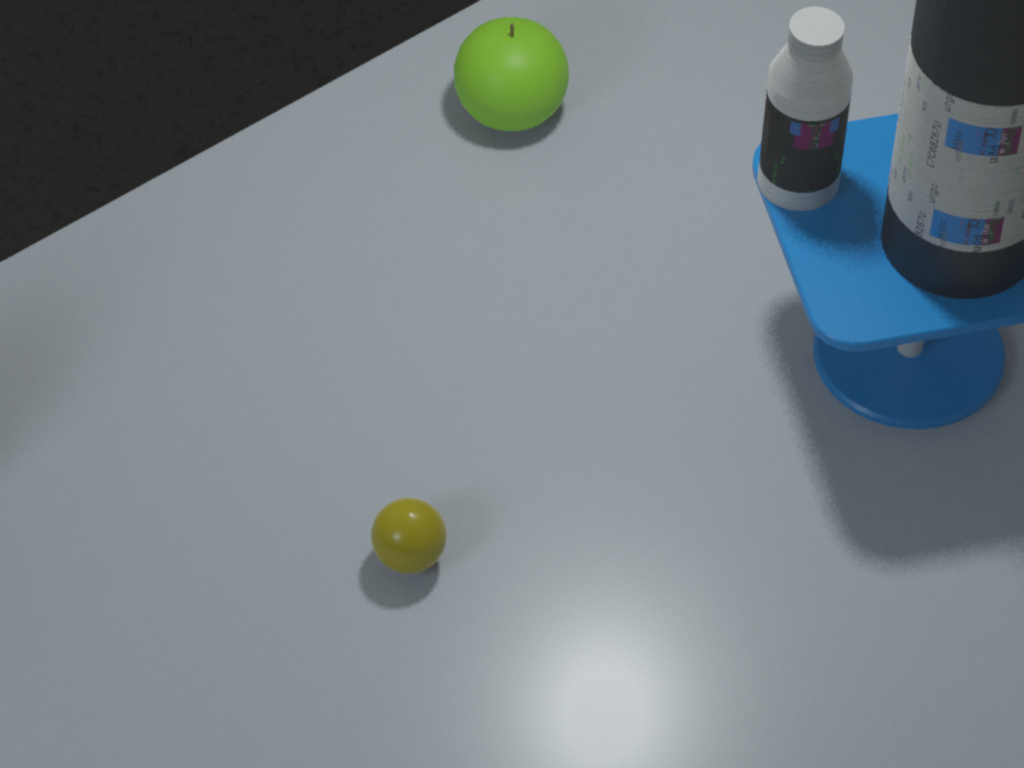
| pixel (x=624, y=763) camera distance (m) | 1.78 |
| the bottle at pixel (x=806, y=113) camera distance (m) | 1.80 |
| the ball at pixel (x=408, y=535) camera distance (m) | 1.82 |
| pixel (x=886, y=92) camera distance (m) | 2.10 |
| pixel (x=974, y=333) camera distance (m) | 1.96 |
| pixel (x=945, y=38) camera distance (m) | 1.68 |
